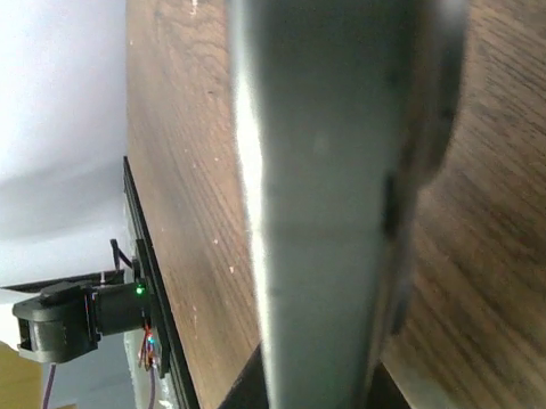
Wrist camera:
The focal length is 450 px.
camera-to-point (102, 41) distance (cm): 67.9
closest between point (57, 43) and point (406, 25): point (406, 25)
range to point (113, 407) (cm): 354.3
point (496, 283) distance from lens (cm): 9.9
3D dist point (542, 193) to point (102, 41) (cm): 71.2
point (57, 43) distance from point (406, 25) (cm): 73.6
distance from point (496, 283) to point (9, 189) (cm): 83.3
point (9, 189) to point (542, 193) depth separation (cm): 68.5
